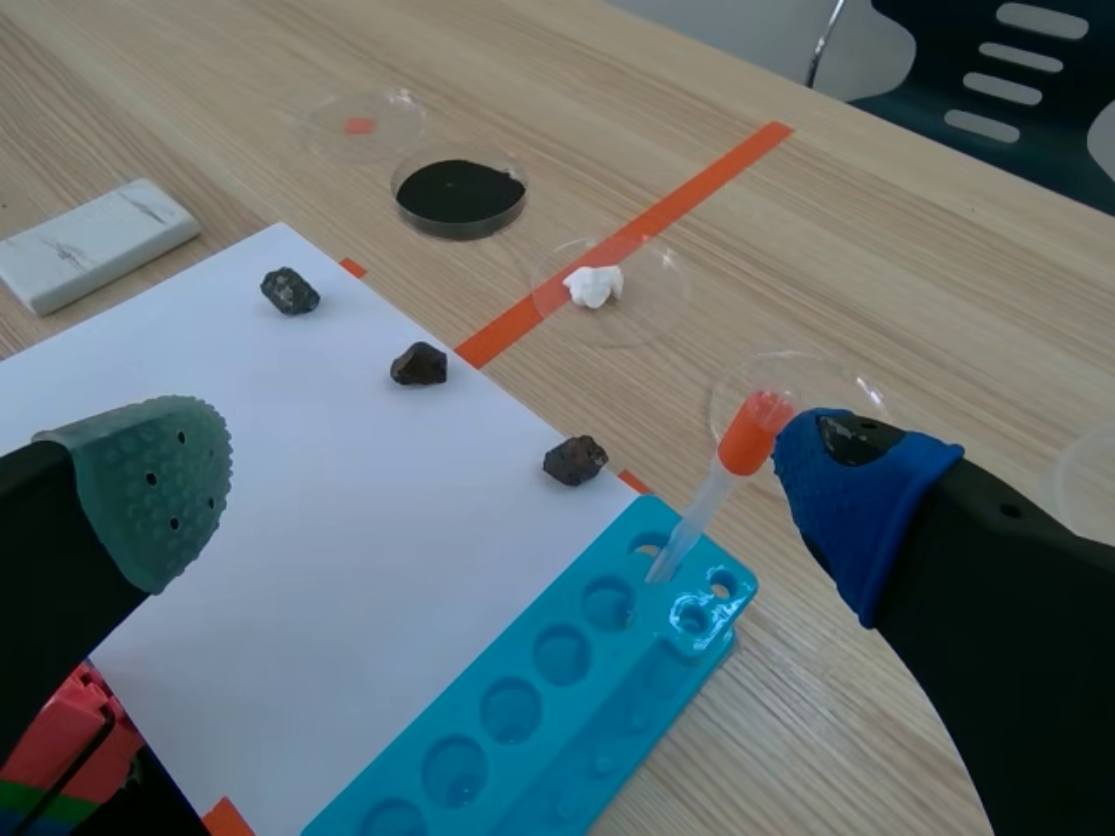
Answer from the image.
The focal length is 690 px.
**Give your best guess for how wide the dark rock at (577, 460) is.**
The dark rock at (577, 460): about 2.5 cm.

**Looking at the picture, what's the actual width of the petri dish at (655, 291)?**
9.4 cm

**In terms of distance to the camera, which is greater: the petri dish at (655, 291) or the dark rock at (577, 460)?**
The farther one is the petri dish.

